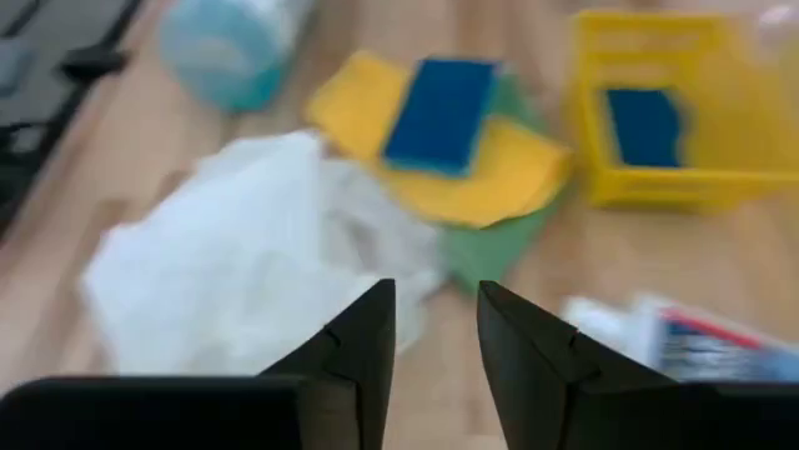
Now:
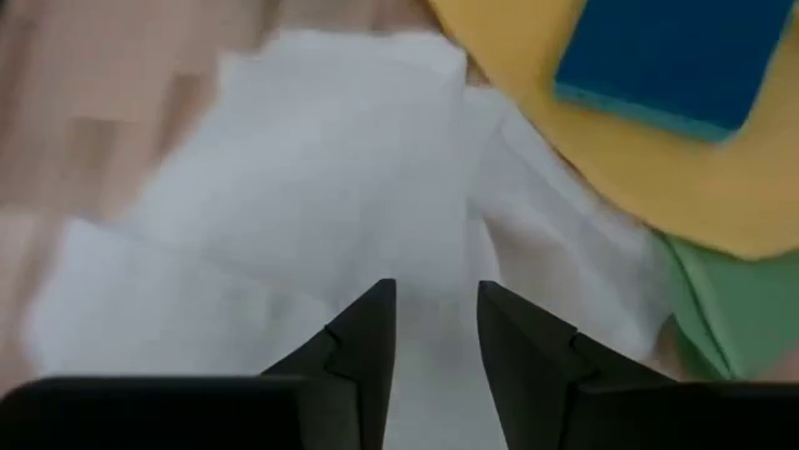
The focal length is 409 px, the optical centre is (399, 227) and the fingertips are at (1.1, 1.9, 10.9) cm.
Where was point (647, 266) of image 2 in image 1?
[440, 246]
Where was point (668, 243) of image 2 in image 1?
[448, 231]
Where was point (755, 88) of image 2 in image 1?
[470, 142]
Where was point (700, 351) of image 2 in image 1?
[469, 280]
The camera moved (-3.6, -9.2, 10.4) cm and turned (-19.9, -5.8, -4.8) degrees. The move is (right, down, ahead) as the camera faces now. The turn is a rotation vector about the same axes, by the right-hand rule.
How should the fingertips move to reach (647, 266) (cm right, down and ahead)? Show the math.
In image 1: (440, 246)
Lens distortion: small
With the camera's turn undone = (440, 246) rotated by (19.9, 5.8, 4.8) degrees = (490, 105)
Disparity in y = 105 - 266 = -161 px
Pixels from centre = 105 - 227 = -122 px
Depth = (focal length * move down - pixels from centre * move ahead) / disparity = (409 * (-9.2) - (-122) * 10.4) / (-161) = (-3762.8 - (-1268.8)) / (-161) = -2494 / (-161) = 15.5 cm
Right of the camera = (x - centre x) * depth / focal length = (647 - 399) * 15.5 / 409 = 9.4 cm
Down from the camera = (y - centre y) * depth / focal length = (266 - 227) * 15.5 / 409 = 1.5 cm
Offset = (right, down, depth) - fingertips = (9.4, 1.5, 15.5) - (1.1, 1.9, 10.9) = (8.3, -0.4, 4.6) cm
Between the fingers? no
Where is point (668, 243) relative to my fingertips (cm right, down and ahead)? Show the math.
In image 1: (448, 231)
Lens distortion: small
With the camera's turn undone = (448, 231) rotated by (19.9, 5.8, 4.8) degrees = (501, 89)
Disparity in x = 501 - 668 = -167 px
Pixels from centre = 501 - 399 = 102 px
Depth = (focal length * move right - pixels from centre * move ahead) / disparity = (409 * (-3.6) - 102 * 10.4) / (-167) = (-1472.4 - 1060.8) / (-167) = -2533.2 / (-167) = 15.2 cm
Right of the camera = (x - centre x) * depth / focal length = (668 - 399) * 15.2 / 409 = 10.0 cm
Down from the camera = (y - centre y) * depth / focal length = (243 - 227) * 15.2 / 409 = 0.6 cm
Offset = (right, down, depth) - fingertips = (10.0, 0.6, 15.2) - (1.1, 1.9, 10.9) = (8.9, -1.3, 4.3) cm
Between the fingers? no
